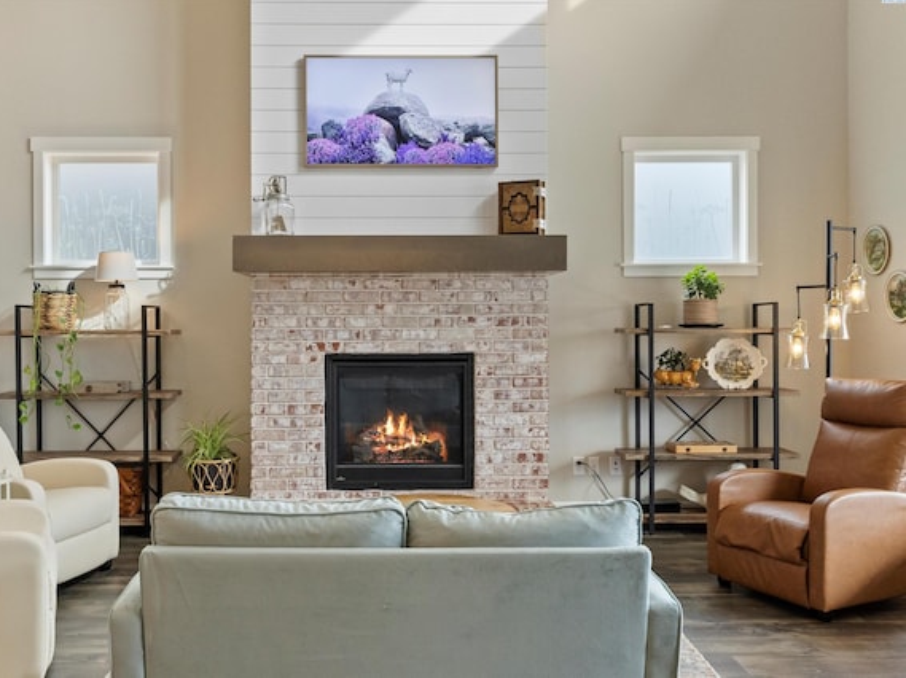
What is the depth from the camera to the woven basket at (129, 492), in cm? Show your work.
Edge pixels: (129, 466), (129, 518)
Real size across the view ≈ 32.4 cm
Size in the image = 518 − 466 = 52 px
Focal length ≈ 860 px
Distance from the camera = focal length × real size ÷ size in the image = 860 × 32.4 ÷ 52 = 535.8 cm
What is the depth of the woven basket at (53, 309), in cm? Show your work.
Edge pixels: (33, 311), (78, 311)
Real size across the view ≈ 27.9 cm
Size in the image = 78 − 33 = 45 px
Distance from the camera = focal length × real size ÷ size in the image = 860 × 27.9 ÷ 45 = 533.2 cm
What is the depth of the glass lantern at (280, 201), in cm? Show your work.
Edge pixels: (277, 175), (280, 234)
Real size across the view ≈ 36.0 cm
Size in the image = √((280 − 277)² + (234 − 175)²) = 59 px
Distance from the camera = focal length × real size ÷ size in the image = 860 × 36.0 ÷ 59 = 524.7 cm
